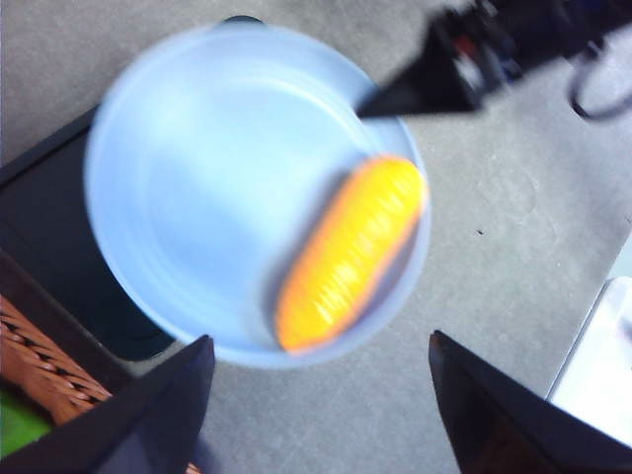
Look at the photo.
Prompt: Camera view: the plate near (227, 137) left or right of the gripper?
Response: left

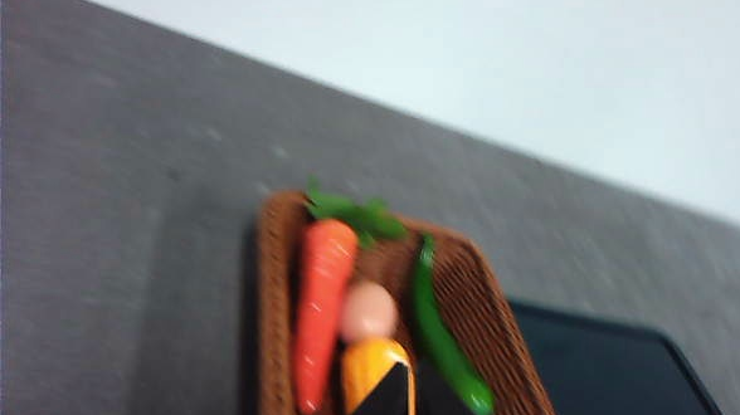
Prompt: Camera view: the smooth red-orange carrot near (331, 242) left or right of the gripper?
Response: left

